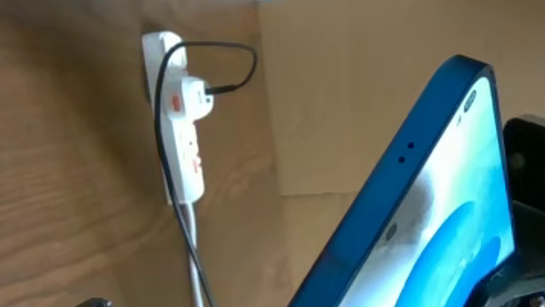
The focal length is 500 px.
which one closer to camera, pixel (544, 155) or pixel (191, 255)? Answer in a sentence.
Pixel (544, 155) sits closer.
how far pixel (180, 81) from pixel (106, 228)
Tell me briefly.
Roughly 18.0 cm.
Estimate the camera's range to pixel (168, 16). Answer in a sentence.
Its depth is about 67.6 cm.
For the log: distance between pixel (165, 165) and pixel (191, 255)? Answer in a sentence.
The distance is about 13.0 cm.
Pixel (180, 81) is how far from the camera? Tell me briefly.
Around 58.1 cm.
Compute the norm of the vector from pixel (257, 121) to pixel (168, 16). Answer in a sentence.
I'd say 32.4 cm.
